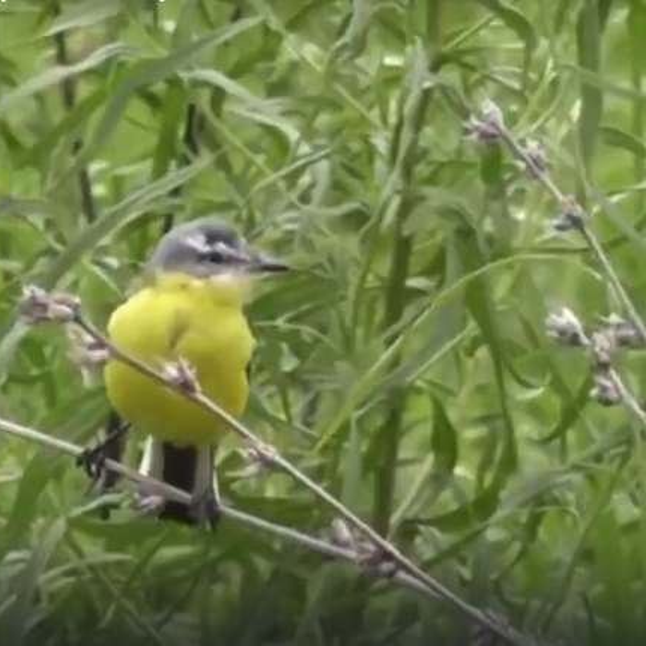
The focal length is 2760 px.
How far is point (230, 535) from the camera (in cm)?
88.5
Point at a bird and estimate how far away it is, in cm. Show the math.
Pixel: (190, 337)
Opposite edges: (156, 514), (214, 217)
Size in pixels = √((214 − 156)² + (514 − 217)²) = 303 px
Physical size ≈ 9.8 cm
Distance = focal length × physical size / size in pixels = 2760 × 9.8 / 303 = 89.3 cm
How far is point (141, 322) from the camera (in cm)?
89.1
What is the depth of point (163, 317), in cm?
90.1
